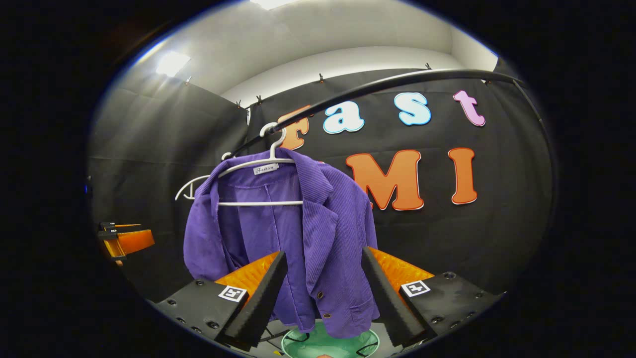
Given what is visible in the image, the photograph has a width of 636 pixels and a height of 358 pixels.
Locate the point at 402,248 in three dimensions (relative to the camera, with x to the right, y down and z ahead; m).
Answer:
(0.431, 0.382, 0.675)

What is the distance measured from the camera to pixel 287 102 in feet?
3.388

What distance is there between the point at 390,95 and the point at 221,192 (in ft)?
3.389

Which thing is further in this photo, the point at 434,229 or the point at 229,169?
the point at 434,229

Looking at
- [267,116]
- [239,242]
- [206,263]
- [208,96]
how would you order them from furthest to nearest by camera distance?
1. [267,116]
2. [208,96]
3. [239,242]
4. [206,263]

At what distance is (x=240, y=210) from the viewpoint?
0.983ft

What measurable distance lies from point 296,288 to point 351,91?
0.440 m

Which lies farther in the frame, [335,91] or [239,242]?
[335,91]

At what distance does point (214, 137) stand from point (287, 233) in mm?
950

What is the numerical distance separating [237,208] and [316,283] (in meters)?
0.251

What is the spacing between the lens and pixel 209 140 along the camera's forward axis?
818 millimetres

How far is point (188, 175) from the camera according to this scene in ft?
2.217

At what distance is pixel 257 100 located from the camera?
1.199m

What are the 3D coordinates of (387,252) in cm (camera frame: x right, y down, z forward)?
(35.8, 41.3, 70.8)

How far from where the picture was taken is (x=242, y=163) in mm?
304

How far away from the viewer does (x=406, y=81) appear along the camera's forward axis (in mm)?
159

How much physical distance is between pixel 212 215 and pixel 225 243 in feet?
0.284

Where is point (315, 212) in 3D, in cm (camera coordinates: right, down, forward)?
(-0.7, 6.2, 29.3)

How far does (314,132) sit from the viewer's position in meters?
0.910

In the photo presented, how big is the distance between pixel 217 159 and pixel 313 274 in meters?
0.956

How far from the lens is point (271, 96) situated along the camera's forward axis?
1103 millimetres

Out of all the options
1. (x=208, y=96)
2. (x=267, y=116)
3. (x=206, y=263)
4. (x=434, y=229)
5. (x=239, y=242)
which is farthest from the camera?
(x=267, y=116)
